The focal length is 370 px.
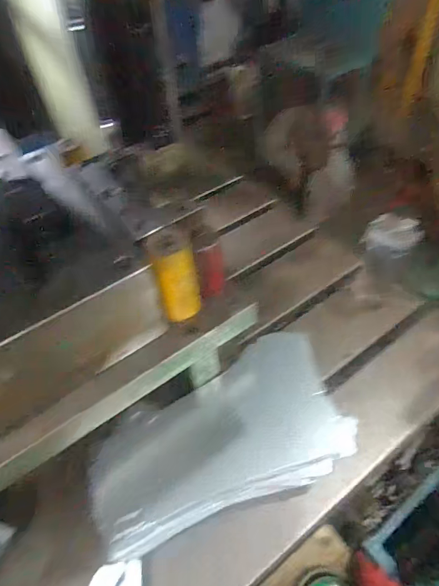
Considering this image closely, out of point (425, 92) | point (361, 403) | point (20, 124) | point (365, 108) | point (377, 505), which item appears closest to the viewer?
point (361, 403)

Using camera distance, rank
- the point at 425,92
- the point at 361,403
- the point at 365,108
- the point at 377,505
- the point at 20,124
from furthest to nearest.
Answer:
1. the point at 365,108
2. the point at 425,92
3. the point at 20,124
4. the point at 377,505
5. the point at 361,403

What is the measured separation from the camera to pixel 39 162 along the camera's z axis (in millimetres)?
541

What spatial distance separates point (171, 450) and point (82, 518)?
0.136m

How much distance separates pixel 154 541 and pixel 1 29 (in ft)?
4.065

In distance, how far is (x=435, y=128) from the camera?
2.150 metres

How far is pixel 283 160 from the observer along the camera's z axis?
66.56 inches

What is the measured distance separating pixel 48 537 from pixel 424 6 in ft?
8.431

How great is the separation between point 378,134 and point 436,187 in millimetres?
622

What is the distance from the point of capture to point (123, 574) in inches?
17.52

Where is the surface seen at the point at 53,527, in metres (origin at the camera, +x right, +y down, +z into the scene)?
(-0.209, 0.295, 0.471)

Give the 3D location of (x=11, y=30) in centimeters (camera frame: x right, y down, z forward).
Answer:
(-56.0, -70.7, 100.8)

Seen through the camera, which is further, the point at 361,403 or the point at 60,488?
the point at 361,403

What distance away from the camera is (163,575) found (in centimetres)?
47.1

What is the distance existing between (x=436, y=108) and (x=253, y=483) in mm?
2351

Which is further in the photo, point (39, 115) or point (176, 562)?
point (39, 115)

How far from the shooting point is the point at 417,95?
85.78 inches

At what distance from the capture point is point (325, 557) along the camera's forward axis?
1.722 feet

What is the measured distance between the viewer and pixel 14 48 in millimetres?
1033

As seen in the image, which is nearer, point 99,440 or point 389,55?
point 99,440

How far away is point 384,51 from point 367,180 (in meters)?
0.742

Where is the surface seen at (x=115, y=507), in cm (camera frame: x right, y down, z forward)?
(-13.7, 28.3, 49.4)

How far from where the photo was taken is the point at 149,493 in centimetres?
50.6
